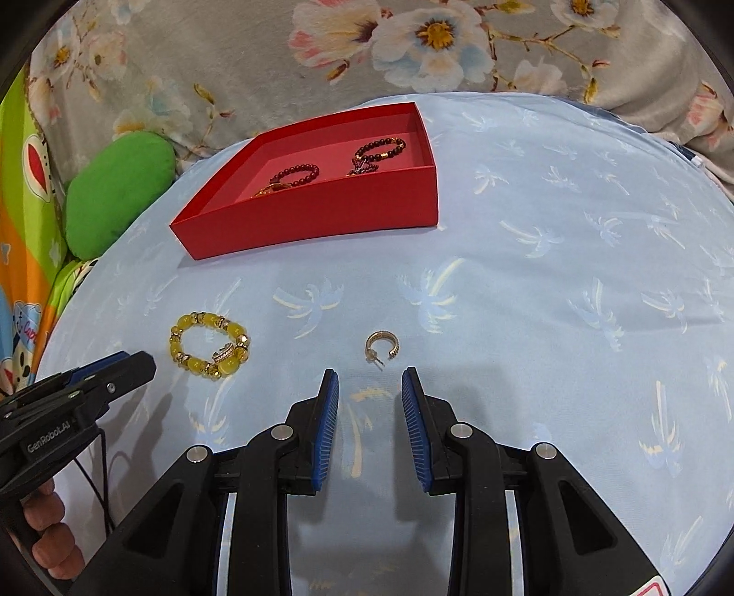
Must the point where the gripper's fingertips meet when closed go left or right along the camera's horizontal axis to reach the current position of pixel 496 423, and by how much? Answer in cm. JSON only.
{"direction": "right", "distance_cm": 5.7}

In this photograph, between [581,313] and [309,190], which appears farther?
[309,190]

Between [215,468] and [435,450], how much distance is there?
0.064 metres

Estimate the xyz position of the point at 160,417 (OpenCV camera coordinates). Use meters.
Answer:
(-0.147, 0.077, 0.150)

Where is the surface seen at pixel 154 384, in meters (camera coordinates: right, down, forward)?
(-0.165, 0.059, 0.168)

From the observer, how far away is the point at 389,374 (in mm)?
142

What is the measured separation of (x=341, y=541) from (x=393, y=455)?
4.9 centimetres

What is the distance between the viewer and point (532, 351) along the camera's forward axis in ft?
0.424

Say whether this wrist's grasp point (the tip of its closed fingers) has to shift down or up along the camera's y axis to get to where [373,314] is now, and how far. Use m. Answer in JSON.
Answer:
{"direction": "up", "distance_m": 0.033}

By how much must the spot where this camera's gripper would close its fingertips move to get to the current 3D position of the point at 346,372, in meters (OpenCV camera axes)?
(-0.013, -0.003, 0.018)

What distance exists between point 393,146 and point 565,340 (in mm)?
307

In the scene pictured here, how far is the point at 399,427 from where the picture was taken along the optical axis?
124 mm

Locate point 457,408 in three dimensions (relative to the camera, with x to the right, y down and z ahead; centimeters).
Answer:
(4.1, 4.7, 12.3)

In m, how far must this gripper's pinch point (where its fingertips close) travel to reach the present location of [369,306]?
0.055

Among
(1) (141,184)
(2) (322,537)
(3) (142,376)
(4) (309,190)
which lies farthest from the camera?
(1) (141,184)

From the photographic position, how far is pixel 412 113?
321 mm

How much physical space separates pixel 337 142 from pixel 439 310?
332 mm

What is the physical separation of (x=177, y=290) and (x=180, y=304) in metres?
0.023

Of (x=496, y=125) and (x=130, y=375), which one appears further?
(x=496, y=125)

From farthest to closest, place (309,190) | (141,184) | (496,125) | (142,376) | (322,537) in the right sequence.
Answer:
1. (141,184)
2. (496,125)
3. (309,190)
4. (142,376)
5. (322,537)

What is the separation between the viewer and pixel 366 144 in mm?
327

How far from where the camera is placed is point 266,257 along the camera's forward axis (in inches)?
8.69

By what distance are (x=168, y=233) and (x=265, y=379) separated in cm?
31.3

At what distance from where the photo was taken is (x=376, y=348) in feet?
0.499

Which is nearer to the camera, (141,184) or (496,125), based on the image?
(496,125)

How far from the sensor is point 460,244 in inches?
7.43

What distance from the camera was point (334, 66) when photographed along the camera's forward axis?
0.386 m
